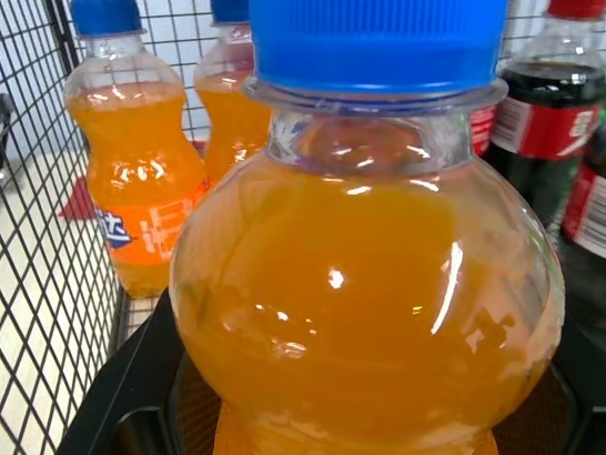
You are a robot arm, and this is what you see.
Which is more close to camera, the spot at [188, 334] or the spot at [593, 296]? The spot at [188, 334].
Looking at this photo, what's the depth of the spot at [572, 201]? Roughly 20.2 centimeters.
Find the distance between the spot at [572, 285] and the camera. Roughly 21.0 centimeters.
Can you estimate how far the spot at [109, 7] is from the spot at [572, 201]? Roughly 23.8 centimeters.
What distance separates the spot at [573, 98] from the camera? Roughly 26.0 centimeters.
